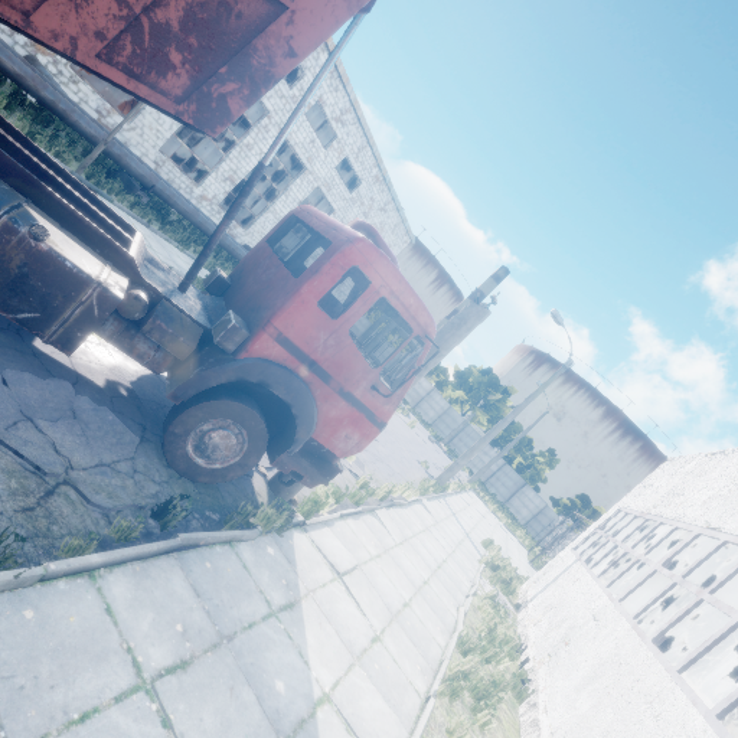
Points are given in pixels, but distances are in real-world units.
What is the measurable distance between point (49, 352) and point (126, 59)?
3566mm

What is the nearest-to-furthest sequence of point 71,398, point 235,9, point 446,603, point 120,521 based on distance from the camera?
point 235,9
point 120,521
point 71,398
point 446,603

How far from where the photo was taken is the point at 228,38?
3.90 m

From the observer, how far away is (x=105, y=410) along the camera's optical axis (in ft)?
17.9

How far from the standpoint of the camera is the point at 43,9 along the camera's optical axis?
3404 mm

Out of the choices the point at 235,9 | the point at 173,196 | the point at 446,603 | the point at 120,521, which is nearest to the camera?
the point at 235,9

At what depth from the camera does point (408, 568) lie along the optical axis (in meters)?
10.1

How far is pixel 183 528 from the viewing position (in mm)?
5077

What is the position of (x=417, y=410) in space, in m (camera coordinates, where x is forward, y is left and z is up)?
(55.00, -5.65, -4.97)

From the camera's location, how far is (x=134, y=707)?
3171 millimetres

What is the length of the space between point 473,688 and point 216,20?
960 centimetres

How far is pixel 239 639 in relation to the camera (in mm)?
4473

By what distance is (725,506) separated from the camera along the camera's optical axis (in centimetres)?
990

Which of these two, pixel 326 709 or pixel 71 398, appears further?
pixel 71 398

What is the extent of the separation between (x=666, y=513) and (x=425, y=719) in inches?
392

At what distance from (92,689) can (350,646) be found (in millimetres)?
3635

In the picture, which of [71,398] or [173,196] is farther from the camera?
[173,196]

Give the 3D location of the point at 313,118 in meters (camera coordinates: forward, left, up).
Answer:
(34.31, 4.16, 18.44)

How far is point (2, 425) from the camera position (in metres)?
4.13

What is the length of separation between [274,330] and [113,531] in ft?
8.38

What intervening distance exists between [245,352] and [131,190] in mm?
15052

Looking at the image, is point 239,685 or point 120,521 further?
point 120,521

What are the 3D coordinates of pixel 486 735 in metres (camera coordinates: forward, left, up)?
(7.05, -1.79, -5.65)
